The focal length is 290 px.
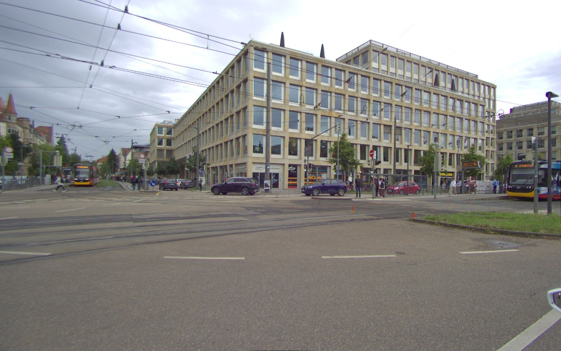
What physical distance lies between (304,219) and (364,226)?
2147mm

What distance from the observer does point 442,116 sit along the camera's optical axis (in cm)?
5924

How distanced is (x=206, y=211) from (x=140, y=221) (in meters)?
3.29

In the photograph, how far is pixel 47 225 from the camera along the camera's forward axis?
322 inches

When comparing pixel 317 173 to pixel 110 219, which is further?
pixel 317 173

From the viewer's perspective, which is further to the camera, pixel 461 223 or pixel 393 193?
pixel 393 193

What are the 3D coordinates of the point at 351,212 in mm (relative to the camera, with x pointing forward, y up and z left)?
(12264, -1444, -2915)

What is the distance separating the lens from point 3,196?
60.6 feet

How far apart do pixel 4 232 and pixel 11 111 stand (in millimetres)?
101267

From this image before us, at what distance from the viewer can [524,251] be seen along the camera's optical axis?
5.96 m

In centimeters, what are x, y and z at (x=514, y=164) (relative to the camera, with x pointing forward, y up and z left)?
(2539, 109, -2045)

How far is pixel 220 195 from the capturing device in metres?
22.6

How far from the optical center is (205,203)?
1575cm

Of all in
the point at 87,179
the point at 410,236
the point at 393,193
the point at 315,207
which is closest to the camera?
the point at 410,236

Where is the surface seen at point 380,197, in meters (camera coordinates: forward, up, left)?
(22.34, -1.50, -7.61)

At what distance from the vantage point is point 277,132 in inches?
1591

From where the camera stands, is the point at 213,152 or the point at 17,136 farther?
the point at 17,136

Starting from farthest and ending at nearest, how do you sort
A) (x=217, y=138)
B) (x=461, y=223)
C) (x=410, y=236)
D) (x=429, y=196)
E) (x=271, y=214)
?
(x=217, y=138) > (x=429, y=196) > (x=271, y=214) > (x=461, y=223) > (x=410, y=236)

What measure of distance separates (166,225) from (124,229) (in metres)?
1.13

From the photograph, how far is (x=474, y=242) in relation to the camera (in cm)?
680

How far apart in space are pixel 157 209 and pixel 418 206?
12947mm

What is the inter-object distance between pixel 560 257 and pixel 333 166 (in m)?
34.6

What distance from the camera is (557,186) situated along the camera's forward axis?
25.7m
